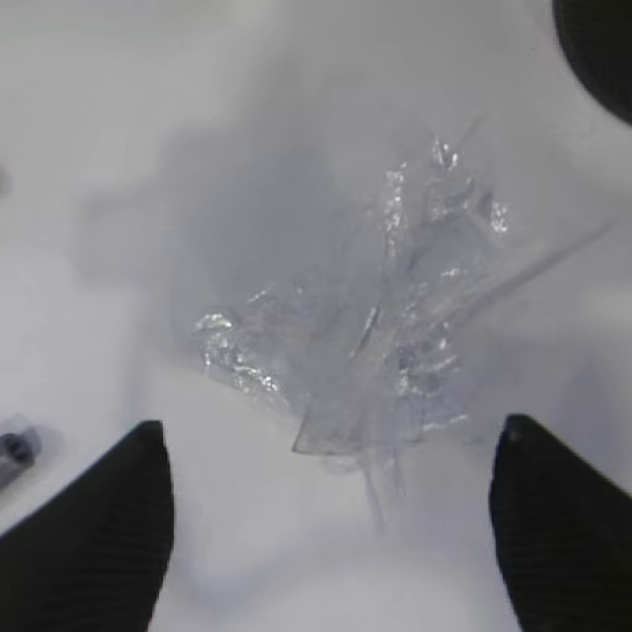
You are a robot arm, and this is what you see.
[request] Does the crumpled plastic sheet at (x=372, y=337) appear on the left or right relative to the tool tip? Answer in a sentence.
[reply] Relative to my fingers, the crumpled plastic sheet at (x=372, y=337) is on my right.
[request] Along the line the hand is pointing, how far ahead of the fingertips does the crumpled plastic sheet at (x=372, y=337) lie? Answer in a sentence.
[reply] Depth-wise, along the approach, the crumpled plastic sheet at (x=372, y=337) lies in front of the fingers by 60 millimeters.
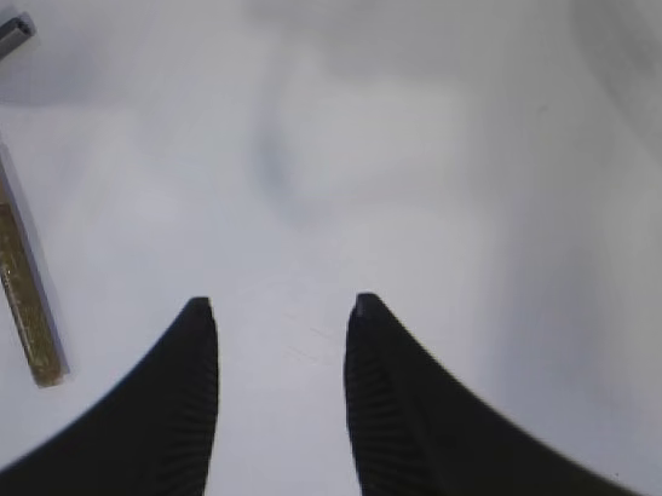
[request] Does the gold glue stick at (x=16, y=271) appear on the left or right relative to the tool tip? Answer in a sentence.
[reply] Relative to my fingers, the gold glue stick at (x=16, y=271) is on my left.
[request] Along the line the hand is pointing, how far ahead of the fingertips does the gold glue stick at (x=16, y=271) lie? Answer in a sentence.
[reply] Depth-wise, along the approach, the gold glue stick at (x=16, y=271) lies in front of the fingers by 166 millimeters.
